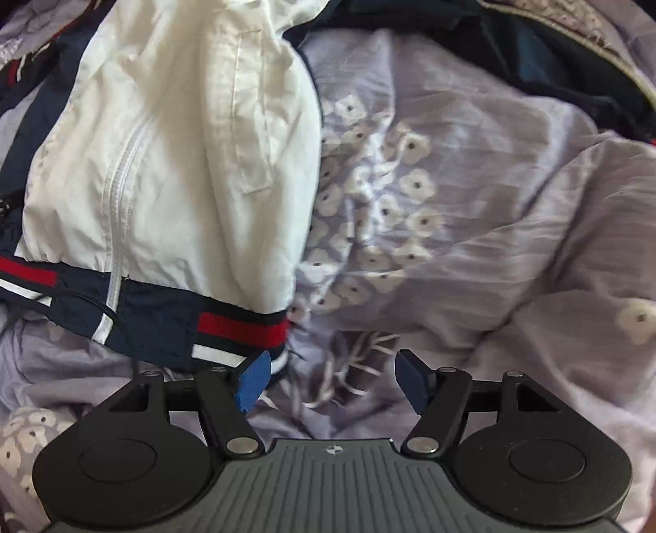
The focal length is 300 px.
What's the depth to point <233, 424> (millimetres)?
Around 61 mm.
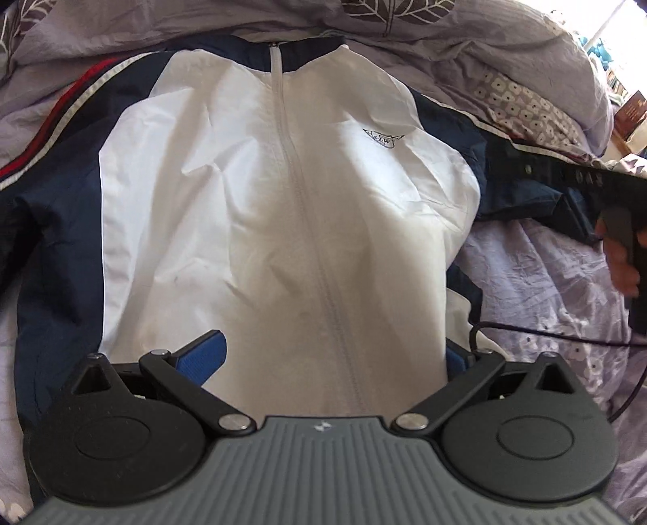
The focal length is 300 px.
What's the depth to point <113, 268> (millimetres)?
Around 154 mm.
